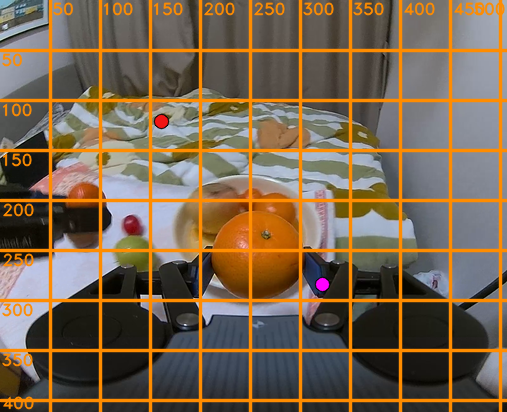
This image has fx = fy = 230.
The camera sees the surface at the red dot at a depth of 960 millimetres.
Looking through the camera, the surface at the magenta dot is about 96 millimetres away.
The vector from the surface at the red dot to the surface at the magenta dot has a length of 1042 millimetres.
